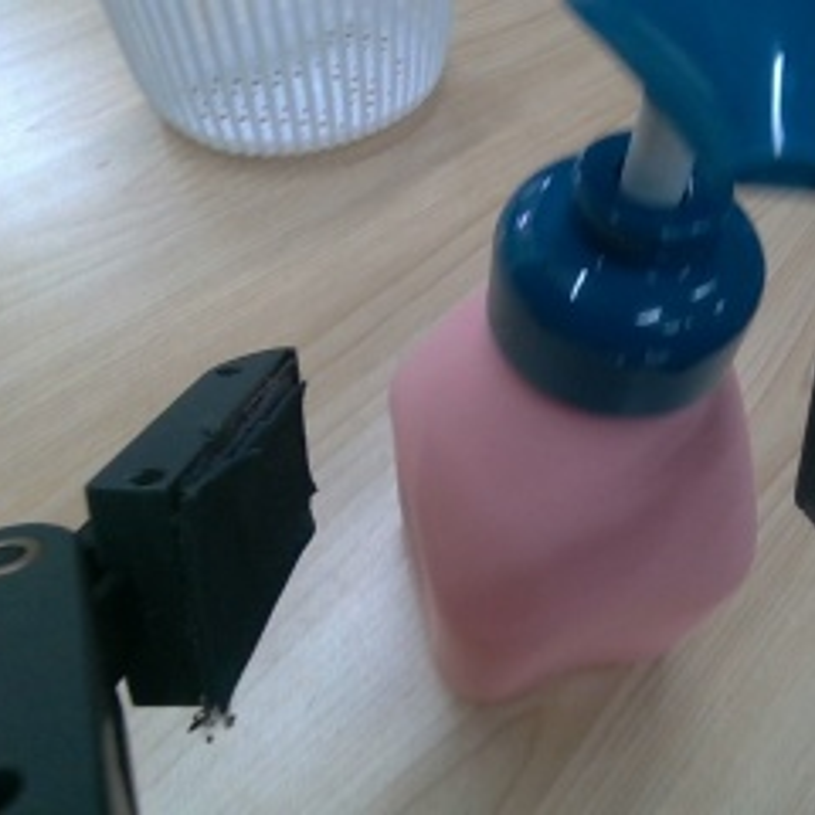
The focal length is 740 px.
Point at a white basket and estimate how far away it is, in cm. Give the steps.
Location: (276, 76)
Edge pixels: (137, 78), (436, 78)
Apparent size = 436 - 137 = 299 px
Actual size ≈ 11.2 cm
Distance from the camera = focal length × actual size / apparent size = 740 × 11.2 / 299 = 27.7 cm
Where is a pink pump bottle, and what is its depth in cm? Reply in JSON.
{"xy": [575, 534], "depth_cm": 13.2}
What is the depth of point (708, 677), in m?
0.196
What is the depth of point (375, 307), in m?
0.254
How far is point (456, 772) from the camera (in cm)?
17.9
